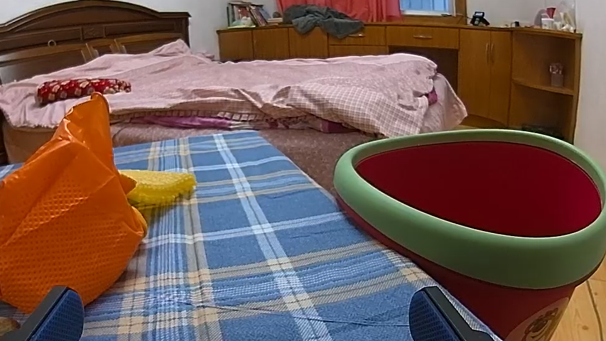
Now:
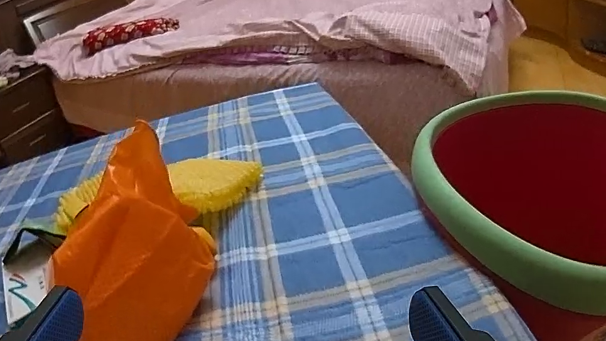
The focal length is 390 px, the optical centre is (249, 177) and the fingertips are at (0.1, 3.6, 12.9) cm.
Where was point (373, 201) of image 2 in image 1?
[297, 206]
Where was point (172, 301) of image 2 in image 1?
[99, 253]
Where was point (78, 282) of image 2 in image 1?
[15, 208]
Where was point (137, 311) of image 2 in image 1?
[66, 251]
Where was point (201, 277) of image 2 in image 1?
[130, 241]
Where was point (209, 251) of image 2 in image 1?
[140, 225]
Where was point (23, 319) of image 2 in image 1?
out of view
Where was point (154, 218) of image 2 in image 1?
[96, 171]
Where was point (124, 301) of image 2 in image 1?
[53, 237]
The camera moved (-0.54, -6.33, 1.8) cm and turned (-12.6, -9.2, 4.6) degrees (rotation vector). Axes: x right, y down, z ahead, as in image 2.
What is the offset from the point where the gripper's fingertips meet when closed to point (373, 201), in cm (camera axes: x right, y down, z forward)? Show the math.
Match in image 1: (297, 206)
Lens distortion: small
With the camera's turn undone = (297, 206) rotated by (12.6, 9.2, -4.6) degrees = (362, 112)
Parallax in y = 112 - 201 = -89 px
Pixels from centre = 112 - 177 = -65 px
Depth = (focal length × move down - pixels from centre × move ahead) / parallax = (390 × (-6.33) - (-65) × 1.8) / (-89) = (-2468.7 - (-117)) / (-89) = -2351.7 / (-89) = 26.4 cm
Right of the camera ≈ 8.8 cm
Down from the camera ≈ 1.7 cm
From the fingertips = (right, down, depth) - fingertips = (8.8, 1.7, 26.4) - (0.1, 3.6, 12.9) = (8.7, -1.9, 13.5) cm
Would closing now pinch that exact spot? no
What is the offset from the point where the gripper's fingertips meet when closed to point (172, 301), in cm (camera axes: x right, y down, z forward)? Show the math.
Match in image 1: (99, 253)
Lens distortion: small
With the camera's turn undone = (99, 253) rotated by (12.6, 9.2, -4.6) degrees = (172, 173)
Parallax in y = 173 - 301 = -128 px
Pixels from centre = 173 - 177 = -4 px
Depth = (focal length × move down - pixels from centre × move ahead) / parallax = (390 × (-6.33) - (-4) × 1.8) / (-128) = (-2468.7 - (-7.2)) / (-128) = -2461.5 / (-128) = 19.2 cm
Right of the camera ≈ -4.0 cm
Down from the camera ≈ 6.5 cm
From the fingertips = (right, down, depth) - fingertips = (-4.0, 6.5, 19.2) - (0.1, 3.6, 12.9) = (-4.1, 2.9, 6.3) cm
Would closing now pinch that exact spot? no
